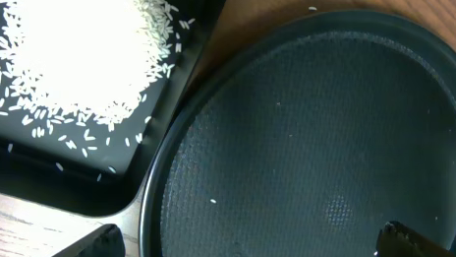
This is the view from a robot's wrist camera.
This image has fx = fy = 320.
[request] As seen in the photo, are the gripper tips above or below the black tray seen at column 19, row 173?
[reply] below
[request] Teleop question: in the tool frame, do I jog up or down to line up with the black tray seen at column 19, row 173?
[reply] down
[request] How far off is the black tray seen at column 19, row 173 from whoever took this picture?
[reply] 20.9 centimetres
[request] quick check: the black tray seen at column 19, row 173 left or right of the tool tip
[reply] left
